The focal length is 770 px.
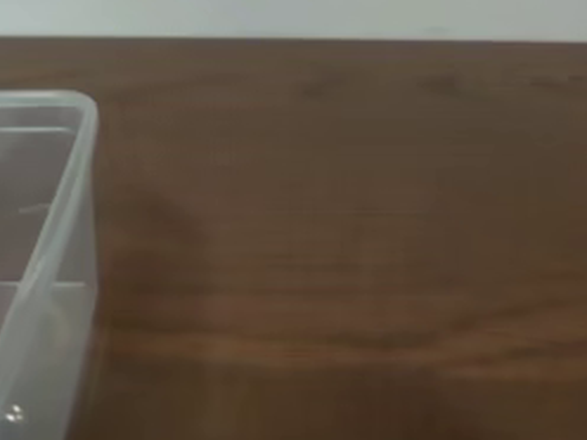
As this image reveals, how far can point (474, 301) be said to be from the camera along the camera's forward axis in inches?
14.45

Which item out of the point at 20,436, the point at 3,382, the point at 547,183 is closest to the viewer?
the point at 3,382

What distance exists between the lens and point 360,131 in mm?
494

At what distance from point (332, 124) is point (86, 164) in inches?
9.64

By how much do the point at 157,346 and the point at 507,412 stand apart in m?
0.147

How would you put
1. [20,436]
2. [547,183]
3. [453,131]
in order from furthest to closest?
1. [453,131]
2. [547,183]
3. [20,436]

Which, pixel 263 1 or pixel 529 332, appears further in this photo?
pixel 263 1

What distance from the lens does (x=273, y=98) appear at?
52.9cm

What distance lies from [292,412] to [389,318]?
70 mm

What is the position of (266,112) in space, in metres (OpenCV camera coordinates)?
(-0.019, -0.073, 0.513)

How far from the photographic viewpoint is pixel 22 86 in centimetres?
53.7

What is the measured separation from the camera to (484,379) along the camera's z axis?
328mm

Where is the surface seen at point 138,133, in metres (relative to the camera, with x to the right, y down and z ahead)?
(-0.100, -0.056, 0.487)

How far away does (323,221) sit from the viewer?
41.5cm

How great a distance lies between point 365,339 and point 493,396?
0.058 metres

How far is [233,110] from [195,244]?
0.147 metres

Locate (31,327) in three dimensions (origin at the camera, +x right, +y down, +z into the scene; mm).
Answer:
(-73, 30, 214)

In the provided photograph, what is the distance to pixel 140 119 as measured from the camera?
501 mm

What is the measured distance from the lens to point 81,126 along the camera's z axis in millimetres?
301

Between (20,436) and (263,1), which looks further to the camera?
(263,1)

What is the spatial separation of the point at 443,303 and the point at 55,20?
15.93 inches

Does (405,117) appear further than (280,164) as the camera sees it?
Yes

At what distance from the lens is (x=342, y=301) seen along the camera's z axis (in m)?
0.365
